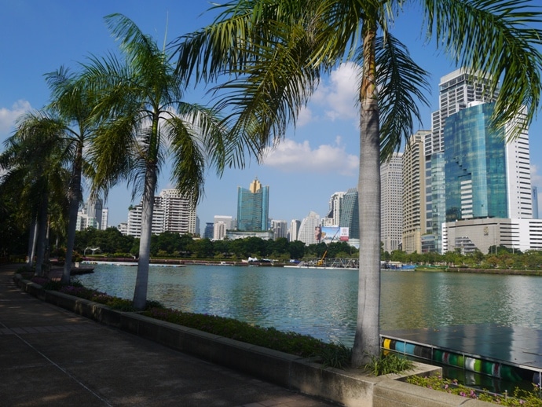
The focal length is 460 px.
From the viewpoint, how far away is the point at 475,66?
572 cm

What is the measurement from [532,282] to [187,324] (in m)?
81.8

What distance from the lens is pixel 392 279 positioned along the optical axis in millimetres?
69750

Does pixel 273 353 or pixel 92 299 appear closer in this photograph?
pixel 273 353

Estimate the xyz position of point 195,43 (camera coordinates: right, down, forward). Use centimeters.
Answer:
(-108, -228, 649)

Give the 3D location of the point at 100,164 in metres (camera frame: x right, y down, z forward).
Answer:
(-3.78, -0.86, 10.12)

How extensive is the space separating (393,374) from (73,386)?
4.04 m

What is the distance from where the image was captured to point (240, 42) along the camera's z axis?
6.11 m

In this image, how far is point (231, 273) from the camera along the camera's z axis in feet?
258

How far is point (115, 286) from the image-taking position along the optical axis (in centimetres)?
3634

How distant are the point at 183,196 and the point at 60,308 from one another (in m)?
6.37

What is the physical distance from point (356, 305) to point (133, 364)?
20.9 metres

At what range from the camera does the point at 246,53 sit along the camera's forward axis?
20.0ft

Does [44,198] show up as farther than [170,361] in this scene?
Yes

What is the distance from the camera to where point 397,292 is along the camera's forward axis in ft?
124

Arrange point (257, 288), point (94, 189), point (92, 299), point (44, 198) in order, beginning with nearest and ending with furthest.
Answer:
point (94, 189) < point (92, 299) < point (44, 198) < point (257, 288)

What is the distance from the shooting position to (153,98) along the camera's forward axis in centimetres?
1201

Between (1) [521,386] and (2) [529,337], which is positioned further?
(2) [529,337]

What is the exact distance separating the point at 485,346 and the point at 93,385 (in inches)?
359

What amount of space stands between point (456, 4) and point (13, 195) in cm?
2456

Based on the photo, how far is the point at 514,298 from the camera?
1443 inches

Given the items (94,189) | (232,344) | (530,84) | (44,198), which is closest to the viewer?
(530,84)

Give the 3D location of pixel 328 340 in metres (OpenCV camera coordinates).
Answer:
(1.88, 4.46, 14.84)
